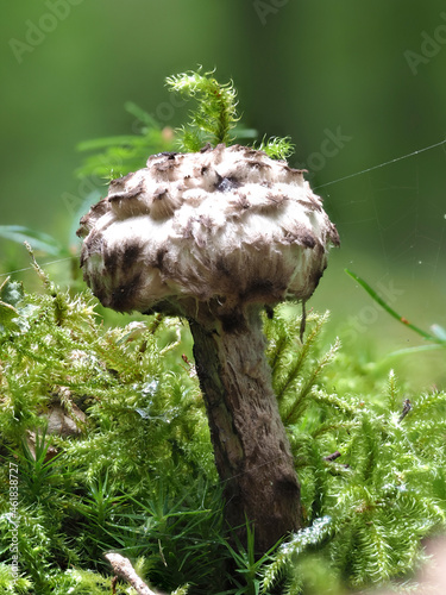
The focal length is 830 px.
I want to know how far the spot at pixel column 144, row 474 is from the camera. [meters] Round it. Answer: Roughly 0.25m
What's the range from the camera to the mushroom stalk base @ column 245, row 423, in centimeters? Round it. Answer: Roughly 22cm
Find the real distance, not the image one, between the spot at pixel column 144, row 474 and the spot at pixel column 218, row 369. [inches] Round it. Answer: Roughly 2in
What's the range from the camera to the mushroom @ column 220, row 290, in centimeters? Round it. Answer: Roughly 20cm
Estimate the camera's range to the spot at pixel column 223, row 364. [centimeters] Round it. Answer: Roughly 22cm
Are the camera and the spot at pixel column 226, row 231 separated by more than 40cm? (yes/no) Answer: No
